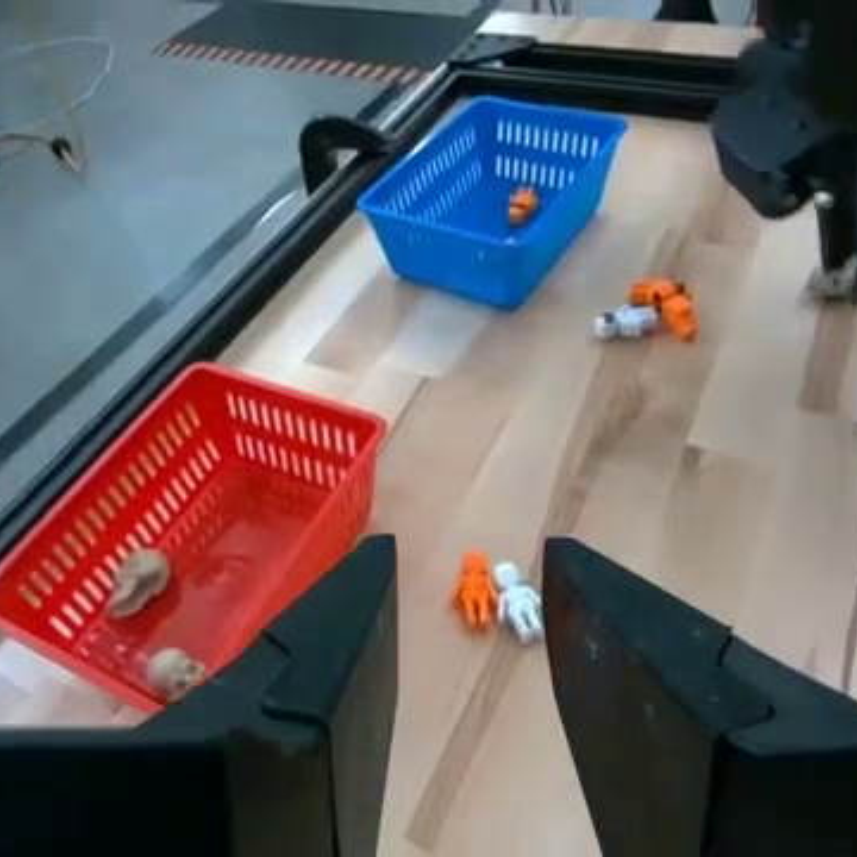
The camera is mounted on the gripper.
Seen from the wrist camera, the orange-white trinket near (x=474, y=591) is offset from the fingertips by 0.02 m right.
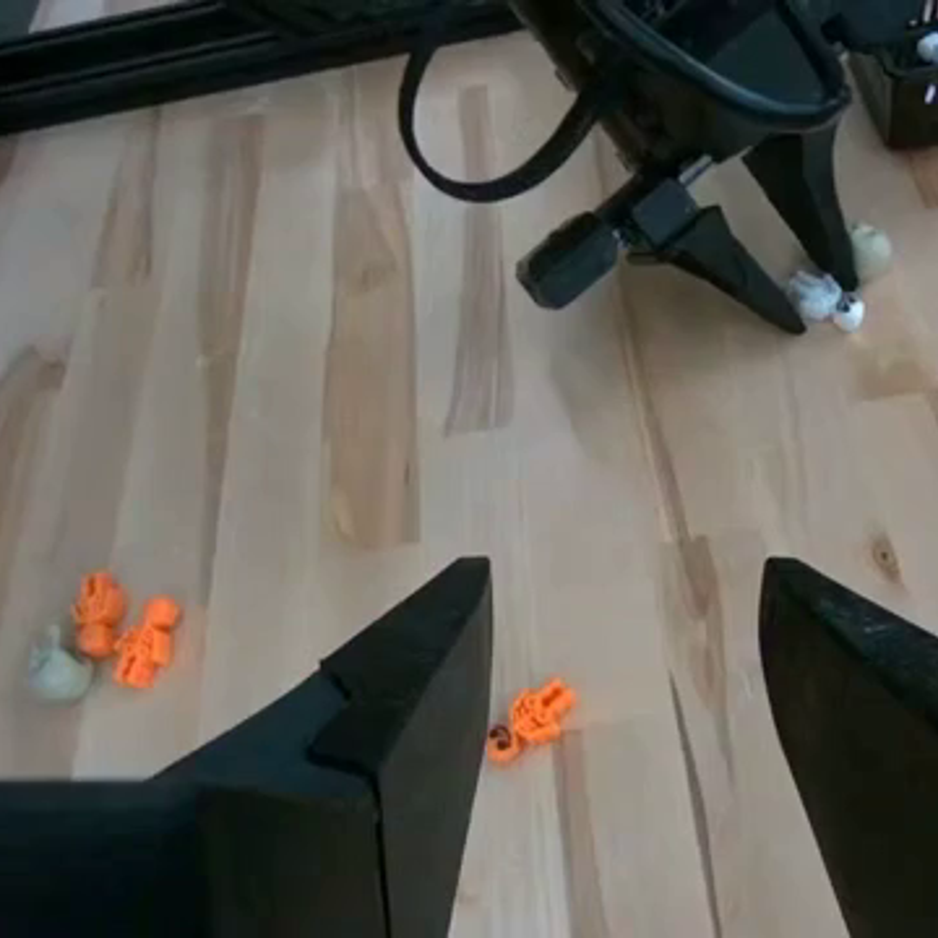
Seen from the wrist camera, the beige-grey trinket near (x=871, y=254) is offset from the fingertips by 0.12 m right.
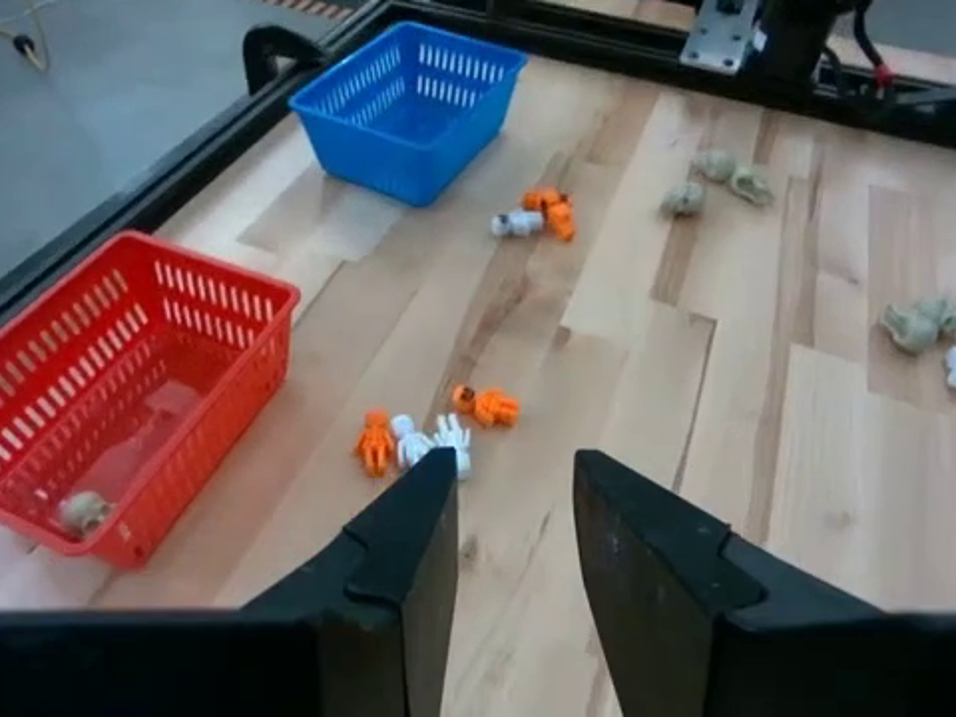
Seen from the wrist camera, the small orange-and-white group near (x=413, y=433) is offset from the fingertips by 0.03 m left.
